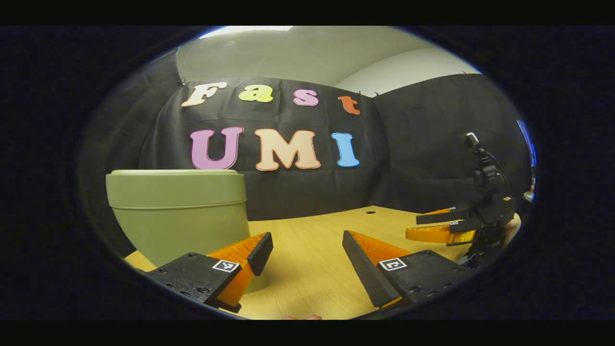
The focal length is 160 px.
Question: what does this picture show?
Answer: a fisheye view over a wooden table with a green pot on the left, open gripper jaws in front, another gripper on the right, and colourful letters spelling "fast umi" on a black backdrop.

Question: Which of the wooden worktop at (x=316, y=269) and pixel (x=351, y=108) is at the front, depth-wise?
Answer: the wooden worktop at (x=316, y=269)

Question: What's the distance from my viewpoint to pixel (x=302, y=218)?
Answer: 791mm

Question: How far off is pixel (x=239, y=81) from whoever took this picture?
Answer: 937mm

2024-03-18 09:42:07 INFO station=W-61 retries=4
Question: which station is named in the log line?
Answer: the log line names station W-61.

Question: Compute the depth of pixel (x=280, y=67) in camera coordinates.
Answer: 1917mm

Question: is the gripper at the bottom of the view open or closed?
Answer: it's open

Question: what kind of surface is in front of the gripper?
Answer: a light wooden tabletop

